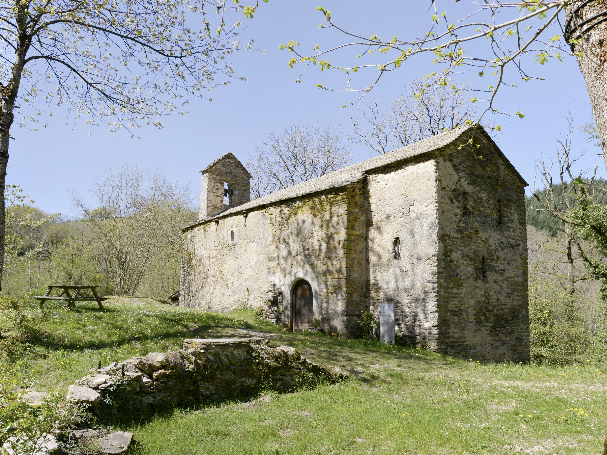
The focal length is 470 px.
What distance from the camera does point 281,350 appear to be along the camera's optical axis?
27.1 ft

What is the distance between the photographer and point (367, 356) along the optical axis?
10.5 meters

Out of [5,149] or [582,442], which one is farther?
[5,149]

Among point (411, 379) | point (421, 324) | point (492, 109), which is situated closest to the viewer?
point (492, 109)

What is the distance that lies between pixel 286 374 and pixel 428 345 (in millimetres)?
5275

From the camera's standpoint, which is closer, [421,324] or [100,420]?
[100,420]

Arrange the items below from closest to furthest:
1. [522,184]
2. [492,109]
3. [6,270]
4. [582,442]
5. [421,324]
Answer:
[492,109] < [582,442] < [421,324] < [522,184] < [6,270]

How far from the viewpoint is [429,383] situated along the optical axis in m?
8.44

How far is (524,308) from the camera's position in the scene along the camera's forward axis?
46.6 feet

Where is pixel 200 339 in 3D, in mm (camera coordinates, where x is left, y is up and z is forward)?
(1672, -1833, 7757)

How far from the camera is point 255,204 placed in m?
17.4

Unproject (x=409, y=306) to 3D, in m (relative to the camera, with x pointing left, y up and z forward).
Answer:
(-2.83, -2.09, 12.52)

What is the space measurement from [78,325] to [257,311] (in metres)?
6.23

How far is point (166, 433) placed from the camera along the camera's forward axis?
5881 millimetres

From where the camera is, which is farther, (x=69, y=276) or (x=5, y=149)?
(x=69, y=276)

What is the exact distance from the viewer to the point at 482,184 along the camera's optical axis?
13605 mm

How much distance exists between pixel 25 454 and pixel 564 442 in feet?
19.3

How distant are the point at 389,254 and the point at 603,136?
10.2 m

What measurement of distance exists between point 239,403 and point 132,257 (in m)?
22.0

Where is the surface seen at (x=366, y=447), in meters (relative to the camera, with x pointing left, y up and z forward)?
(-0.74, -2.58, 5.55)

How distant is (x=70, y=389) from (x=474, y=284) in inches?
408

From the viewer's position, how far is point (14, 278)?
22.5 metres

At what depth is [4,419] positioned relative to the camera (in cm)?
460
